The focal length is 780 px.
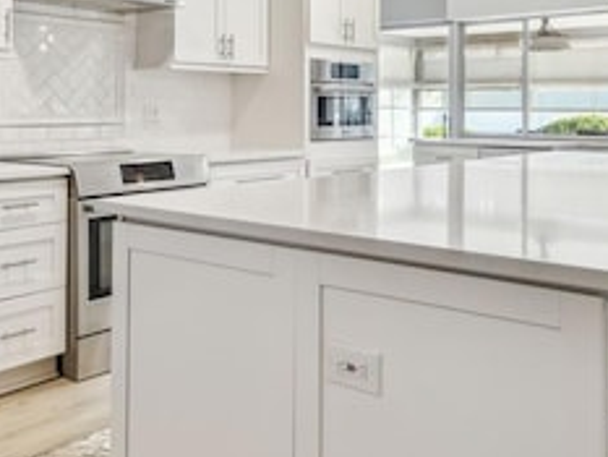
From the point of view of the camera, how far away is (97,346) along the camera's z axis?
3.57 metres

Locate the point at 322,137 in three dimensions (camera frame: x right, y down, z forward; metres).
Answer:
(0.11, -0.57, 4.71)

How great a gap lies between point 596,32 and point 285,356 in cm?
533

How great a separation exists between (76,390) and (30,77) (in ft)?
4.91

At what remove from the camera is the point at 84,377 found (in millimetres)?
3528

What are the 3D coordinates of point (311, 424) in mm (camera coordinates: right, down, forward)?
(16, 364, 1570)

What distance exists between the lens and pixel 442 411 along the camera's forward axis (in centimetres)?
138

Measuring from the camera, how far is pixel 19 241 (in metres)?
3.24

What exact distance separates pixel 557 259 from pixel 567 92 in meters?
5.48

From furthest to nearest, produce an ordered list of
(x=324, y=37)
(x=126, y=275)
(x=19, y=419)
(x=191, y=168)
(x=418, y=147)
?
(x=418, y=147) → (x=324, y=37) → (x=191, y=168) → (x=19, y=419) → (x=126, y=275)

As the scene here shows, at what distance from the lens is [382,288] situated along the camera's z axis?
142 cm

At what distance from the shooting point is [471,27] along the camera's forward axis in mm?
6728

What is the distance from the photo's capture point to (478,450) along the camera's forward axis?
53.3 inches

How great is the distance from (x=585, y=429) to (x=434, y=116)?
614cm

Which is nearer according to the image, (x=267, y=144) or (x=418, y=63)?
(x=267, y=144)

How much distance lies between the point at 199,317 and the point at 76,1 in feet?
8.52

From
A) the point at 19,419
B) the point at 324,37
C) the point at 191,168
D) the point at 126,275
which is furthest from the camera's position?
the point at 324,37

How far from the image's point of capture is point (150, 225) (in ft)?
5.97

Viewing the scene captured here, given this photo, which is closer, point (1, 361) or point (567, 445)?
point (567, 445)

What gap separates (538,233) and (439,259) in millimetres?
240

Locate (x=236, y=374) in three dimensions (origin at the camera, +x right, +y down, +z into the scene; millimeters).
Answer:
(-140, 293, 1691)

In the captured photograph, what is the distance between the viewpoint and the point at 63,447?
2.82 m

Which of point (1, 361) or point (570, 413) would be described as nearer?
point (570, 413)
